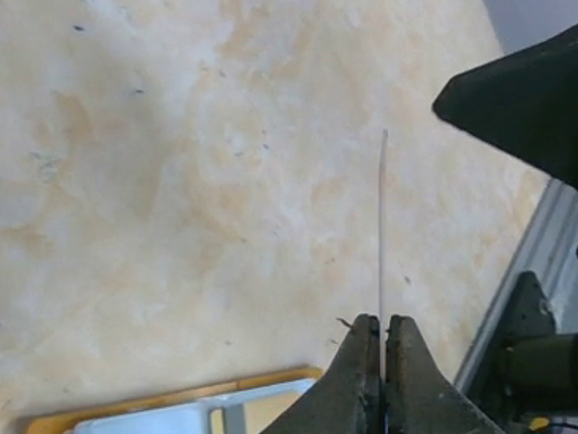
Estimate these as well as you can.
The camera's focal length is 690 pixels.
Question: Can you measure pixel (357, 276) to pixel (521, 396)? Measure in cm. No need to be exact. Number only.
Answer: 18

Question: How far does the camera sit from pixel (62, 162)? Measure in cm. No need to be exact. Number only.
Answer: 28

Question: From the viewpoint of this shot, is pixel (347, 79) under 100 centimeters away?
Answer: yes

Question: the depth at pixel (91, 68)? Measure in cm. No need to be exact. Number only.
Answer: 30

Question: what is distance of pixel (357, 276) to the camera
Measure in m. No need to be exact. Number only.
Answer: 0.41

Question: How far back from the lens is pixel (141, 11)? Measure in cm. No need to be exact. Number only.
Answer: 32

